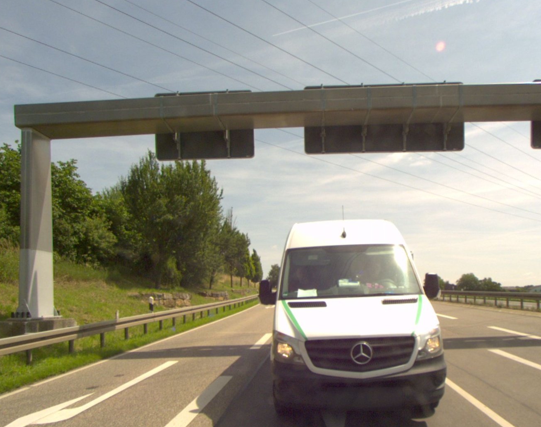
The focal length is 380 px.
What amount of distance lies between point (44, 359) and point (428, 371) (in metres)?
9.80

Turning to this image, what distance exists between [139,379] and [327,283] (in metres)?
4.22

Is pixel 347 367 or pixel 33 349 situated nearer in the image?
pixel 347 367

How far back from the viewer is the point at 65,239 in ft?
60.3

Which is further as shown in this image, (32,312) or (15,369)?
(32,312)

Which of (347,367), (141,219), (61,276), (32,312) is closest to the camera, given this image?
(347,367)

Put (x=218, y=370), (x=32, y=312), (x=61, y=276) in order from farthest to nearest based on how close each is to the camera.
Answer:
(x=61, y=276) → (x=32, y=312) → (x=218, y=370)

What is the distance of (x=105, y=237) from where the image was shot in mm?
20212

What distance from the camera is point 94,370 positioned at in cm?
815

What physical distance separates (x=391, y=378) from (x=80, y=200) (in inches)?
804

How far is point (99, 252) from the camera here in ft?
66.8

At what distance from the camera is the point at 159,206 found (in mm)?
20722

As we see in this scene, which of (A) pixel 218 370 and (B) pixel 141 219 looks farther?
(B) pixel 141 219

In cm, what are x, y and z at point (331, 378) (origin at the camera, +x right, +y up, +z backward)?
(58, -156, -333)

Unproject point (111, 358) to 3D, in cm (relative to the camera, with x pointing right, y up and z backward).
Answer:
(-383, -355, -918)

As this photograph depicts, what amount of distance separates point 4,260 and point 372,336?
14116 millimetres

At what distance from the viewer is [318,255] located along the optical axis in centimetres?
506

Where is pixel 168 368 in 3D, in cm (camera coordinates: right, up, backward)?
(-217, -333, -795)

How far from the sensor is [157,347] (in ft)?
36.5

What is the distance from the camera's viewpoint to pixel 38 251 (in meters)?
11.3

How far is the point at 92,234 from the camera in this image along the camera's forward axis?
20020 millimetres

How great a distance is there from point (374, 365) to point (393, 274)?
248 centimetres

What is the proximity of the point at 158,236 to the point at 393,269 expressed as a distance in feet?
64.7
